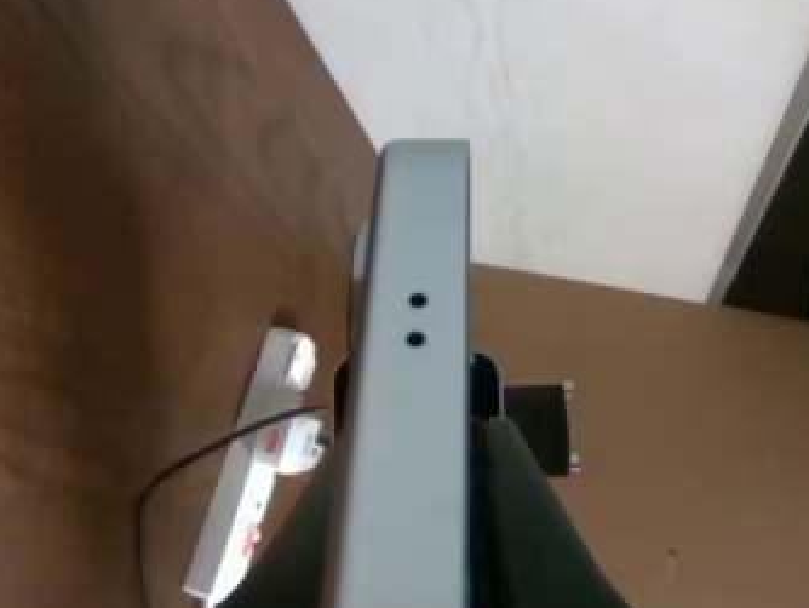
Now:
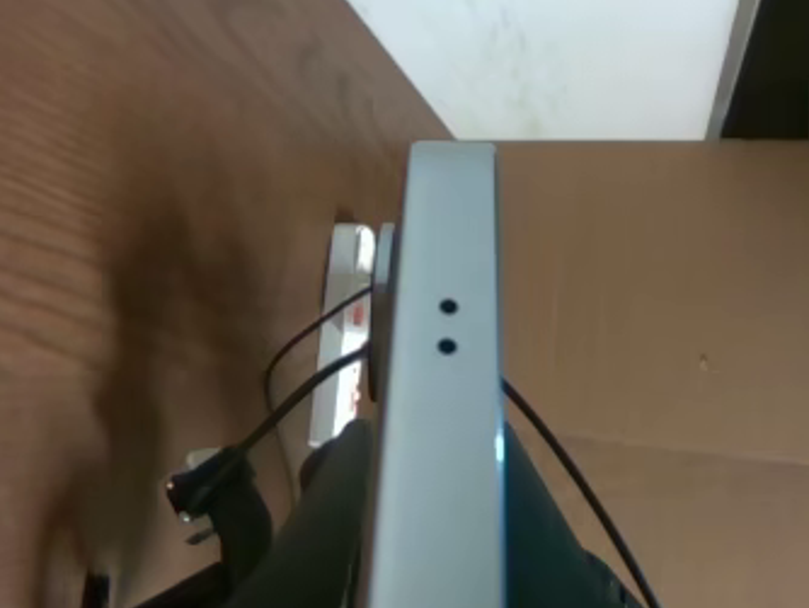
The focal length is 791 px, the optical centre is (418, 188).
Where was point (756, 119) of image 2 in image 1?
[761, 291]
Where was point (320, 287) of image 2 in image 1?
[238, 398]
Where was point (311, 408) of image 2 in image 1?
[194, 546]
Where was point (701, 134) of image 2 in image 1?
[702, 296]
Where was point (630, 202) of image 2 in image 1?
[615, 357]
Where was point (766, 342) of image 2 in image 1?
[746, 548]
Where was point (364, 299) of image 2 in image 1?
[286, 422]
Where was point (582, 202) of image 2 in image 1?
[562, 348]
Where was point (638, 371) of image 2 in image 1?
[595, 555]
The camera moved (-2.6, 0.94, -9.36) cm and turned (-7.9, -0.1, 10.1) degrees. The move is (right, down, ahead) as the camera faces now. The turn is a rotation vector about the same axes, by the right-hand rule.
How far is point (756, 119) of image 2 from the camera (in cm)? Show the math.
Match in image 1: (761, 291)
Lens distortion: small
Corrected for the turn = (761, 291) rotated by (7.9, 0.1, -10.1) degrees = (765, 120)
Disparity in x = 765 − 756 = 9 px, too small to triangulate
Estimated depth ≈ 104.6 cm
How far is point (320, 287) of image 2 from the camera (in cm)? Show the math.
Match in image 1: (238, 398)
Lens distortion: small
Corrected for the turn = (238, 398) rotated by (7.9, 0.1, -10.1) degrees = (274, 312)
Disparity in x = 274 − 320 = -46 px
Pixels from centre = 274 − 418 = -144 px
Depth = (focal length × move right − pixels from centre × move ahead) ÷ disparity = (791 × (-2.6) − (-144) × (-9.36)) ÷ (-46) = (-2056.6 − 1347.84) ÷ (-46) = -3404.44 ÷ (-46) = 74.0 cm
